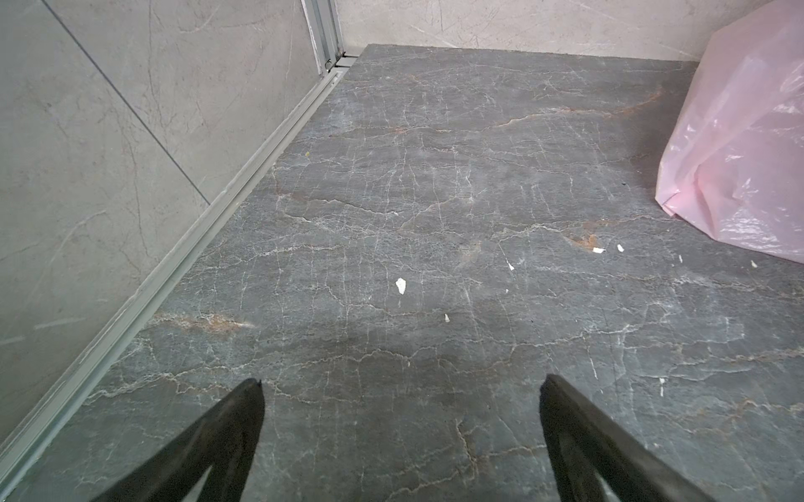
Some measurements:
<question>What's the move from fingertips to the pale-pink plastic bag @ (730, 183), per gripper axis? [centimeters]</question>
<answer>right 21.0 / up 3.7 / forward 10.9</answer>
